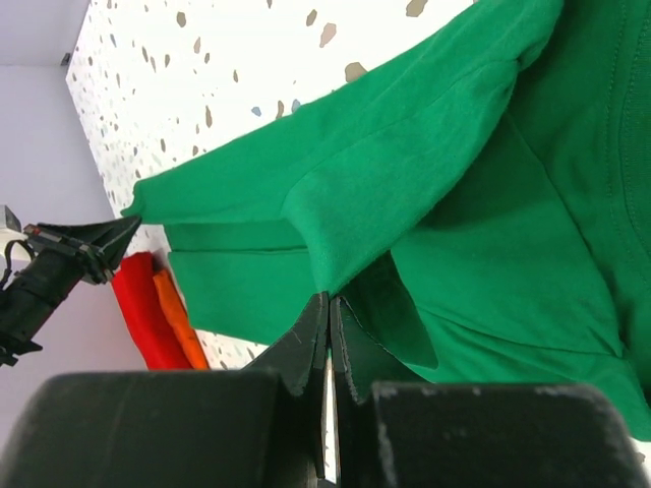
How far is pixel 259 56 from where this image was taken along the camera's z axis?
1.134 ft

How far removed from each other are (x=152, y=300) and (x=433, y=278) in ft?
1.702

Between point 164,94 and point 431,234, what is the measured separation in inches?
15.77

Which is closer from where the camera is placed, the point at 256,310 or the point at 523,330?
the point at 523,330

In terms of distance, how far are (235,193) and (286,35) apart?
157 mm

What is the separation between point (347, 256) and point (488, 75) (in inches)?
4.51

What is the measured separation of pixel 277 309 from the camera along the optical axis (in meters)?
0.443

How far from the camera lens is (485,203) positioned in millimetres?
235

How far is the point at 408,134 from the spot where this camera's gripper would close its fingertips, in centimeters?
11.0

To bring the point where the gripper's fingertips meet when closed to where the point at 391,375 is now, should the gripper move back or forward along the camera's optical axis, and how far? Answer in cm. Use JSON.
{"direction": "back", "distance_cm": 11.6}

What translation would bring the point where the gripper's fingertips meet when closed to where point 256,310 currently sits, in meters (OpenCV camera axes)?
(-0.090, 0.054, 0.329)

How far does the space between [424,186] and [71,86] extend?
2.753ft

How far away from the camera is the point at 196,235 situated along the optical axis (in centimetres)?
54.1

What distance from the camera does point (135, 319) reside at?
0.639 meters

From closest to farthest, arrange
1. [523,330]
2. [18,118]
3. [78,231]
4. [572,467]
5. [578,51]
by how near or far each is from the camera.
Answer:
1. [572,467]
2. [578,51]
3. [523,330]
4. [78,231]
5. [18,118]

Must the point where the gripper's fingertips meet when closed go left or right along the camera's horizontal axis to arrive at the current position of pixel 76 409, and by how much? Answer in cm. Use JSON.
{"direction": "left", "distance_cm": 1.9}

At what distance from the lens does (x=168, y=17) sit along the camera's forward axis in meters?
0.433

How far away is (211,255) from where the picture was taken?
0.522 metres

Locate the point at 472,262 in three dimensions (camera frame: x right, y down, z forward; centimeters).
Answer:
(8.7, 0.8, 25.1)

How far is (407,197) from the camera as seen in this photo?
182 millimetres

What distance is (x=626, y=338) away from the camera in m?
0.200

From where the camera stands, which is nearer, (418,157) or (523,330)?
(418,157)

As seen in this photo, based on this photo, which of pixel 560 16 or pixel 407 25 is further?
pixel 407 25

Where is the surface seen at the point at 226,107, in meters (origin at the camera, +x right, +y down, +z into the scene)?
(-0.109, -0.145, 0.405)

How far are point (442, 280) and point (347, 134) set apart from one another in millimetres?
121

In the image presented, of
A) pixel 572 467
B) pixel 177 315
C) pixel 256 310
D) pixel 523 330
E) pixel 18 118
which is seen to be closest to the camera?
pixel 572 467

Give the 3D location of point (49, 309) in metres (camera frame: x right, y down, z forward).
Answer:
(-0.339, 0.071, 0.471)
